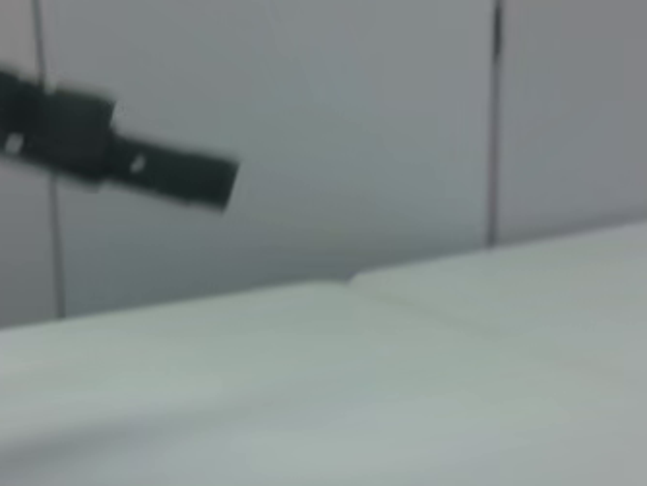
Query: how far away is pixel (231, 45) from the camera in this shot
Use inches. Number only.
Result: 40.4
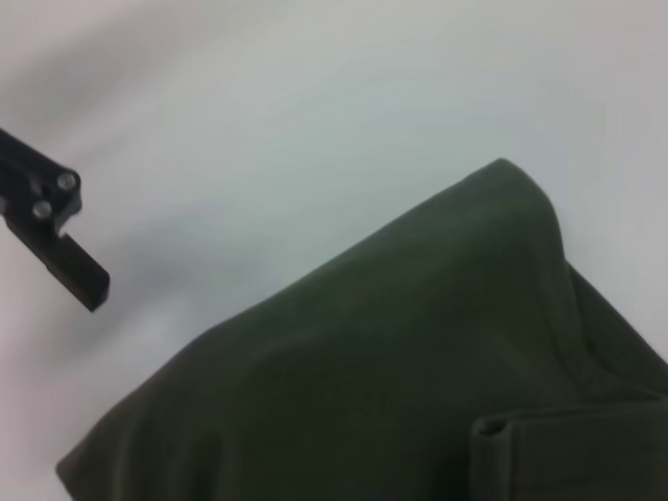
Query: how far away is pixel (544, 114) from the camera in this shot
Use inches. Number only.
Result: 12.7
